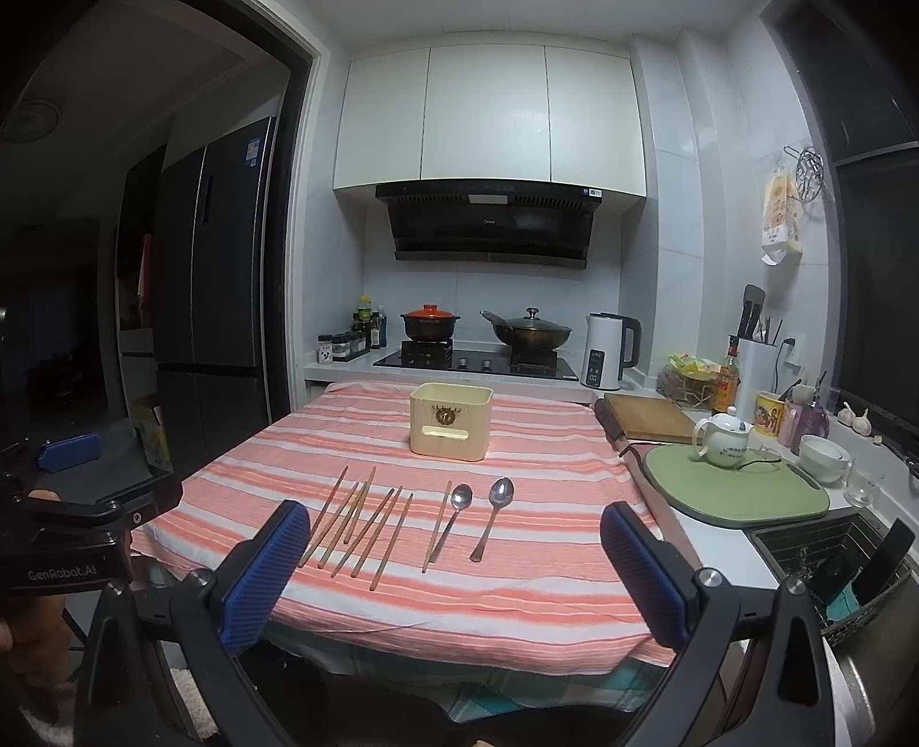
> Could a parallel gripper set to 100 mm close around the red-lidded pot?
No.
